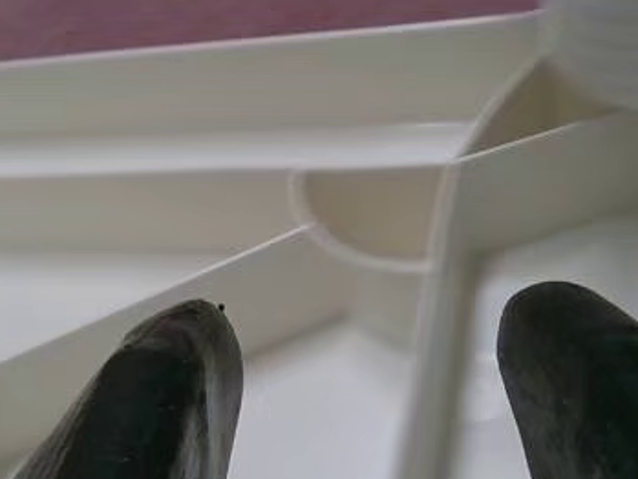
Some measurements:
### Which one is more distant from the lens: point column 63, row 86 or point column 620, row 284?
point column 63, row 86

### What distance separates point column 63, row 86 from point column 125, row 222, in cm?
6.7

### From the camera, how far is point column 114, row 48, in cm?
33.0

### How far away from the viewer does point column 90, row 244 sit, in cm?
22.5

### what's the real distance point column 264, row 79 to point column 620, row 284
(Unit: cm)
12.6

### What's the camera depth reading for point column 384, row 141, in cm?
21.7

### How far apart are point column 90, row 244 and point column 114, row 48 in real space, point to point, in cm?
13.7

